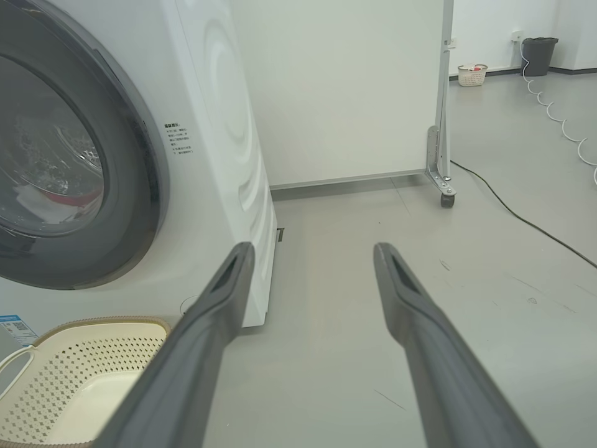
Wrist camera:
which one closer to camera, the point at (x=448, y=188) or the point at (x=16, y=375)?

The point at (x=16, y=375)

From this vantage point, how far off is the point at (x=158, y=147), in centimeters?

About 40.3 cm

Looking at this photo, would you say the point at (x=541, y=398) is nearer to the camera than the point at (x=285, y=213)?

Yes

